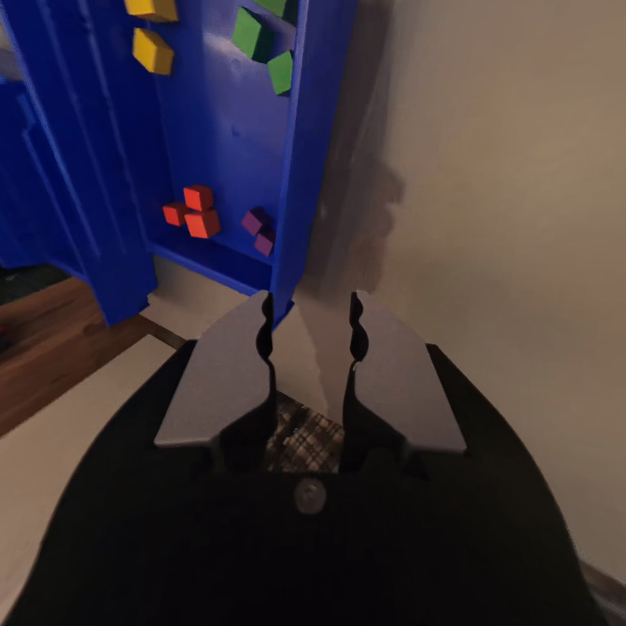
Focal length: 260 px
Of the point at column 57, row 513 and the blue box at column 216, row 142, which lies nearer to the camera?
The point at column 57, row 513.
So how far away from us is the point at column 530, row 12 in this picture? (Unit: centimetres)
Approximately 14.8 centimetres.
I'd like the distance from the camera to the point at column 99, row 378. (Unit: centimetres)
Approximately 127.6 centimetres.
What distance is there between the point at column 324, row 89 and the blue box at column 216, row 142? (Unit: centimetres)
Approximately 14.8 centimetres.
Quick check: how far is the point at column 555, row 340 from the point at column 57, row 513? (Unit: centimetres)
Approximately 33.3 centimetres.
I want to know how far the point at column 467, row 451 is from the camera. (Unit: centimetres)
Approximately 6.1 centimetres.
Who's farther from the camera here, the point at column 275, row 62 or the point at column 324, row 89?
The point at column 275, row 62.
